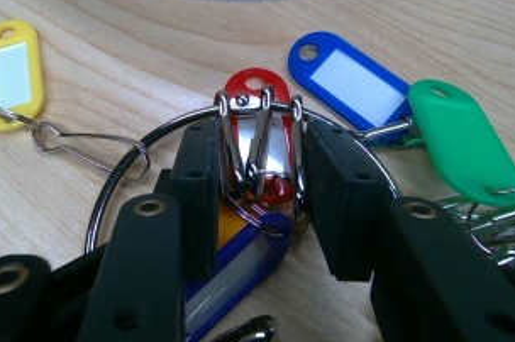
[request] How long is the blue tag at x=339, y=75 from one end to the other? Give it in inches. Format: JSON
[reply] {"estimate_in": 1.7}
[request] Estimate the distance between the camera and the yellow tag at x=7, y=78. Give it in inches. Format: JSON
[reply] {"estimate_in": 4.9}
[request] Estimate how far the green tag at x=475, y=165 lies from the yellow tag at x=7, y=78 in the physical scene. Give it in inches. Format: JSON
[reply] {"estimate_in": 5.7}
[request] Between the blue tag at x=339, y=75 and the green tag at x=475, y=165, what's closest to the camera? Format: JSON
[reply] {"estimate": "green tag"}
